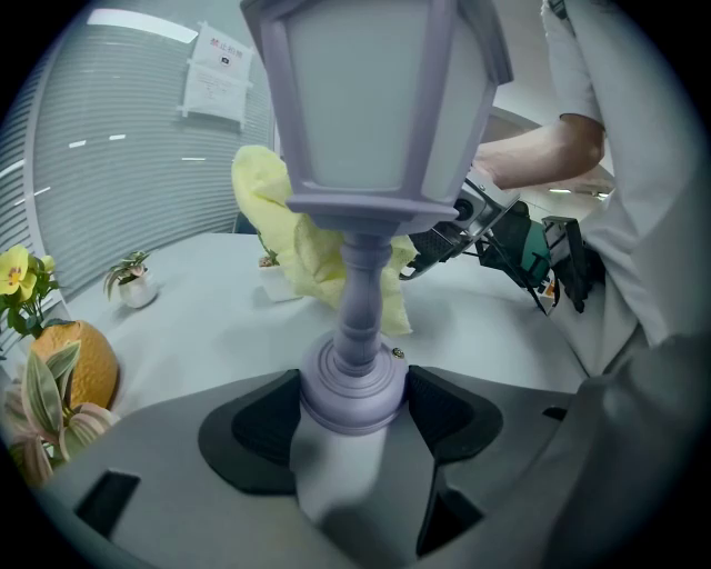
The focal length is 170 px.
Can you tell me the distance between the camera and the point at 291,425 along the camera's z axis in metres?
0.068

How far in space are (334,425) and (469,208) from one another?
16.1 centimetres

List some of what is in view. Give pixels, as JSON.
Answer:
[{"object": "yellow cloth", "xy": [292, 240]}]

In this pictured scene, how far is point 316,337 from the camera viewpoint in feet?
0.474

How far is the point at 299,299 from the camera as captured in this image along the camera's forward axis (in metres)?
0.193

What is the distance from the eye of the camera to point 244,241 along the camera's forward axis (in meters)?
0.405

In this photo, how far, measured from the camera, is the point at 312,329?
15.2cm

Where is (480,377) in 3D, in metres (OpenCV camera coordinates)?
(0.104, 0.077, 0.111)

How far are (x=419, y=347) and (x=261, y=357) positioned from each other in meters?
0.135

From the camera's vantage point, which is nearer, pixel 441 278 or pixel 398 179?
pixel 398 179

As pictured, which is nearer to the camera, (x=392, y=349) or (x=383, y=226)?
(x=383, y=226)

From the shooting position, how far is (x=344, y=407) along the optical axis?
0.243ft

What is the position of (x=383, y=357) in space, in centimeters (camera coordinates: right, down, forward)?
(1.7, 4.4, 9.8)

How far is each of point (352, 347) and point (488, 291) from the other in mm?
283

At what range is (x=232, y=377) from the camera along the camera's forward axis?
98 mm

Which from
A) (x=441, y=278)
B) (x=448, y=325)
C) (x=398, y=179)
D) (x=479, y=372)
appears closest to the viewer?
(x=398, y=179)

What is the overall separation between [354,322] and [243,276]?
0.818 ft

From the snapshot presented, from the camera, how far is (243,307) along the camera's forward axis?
17.1cm
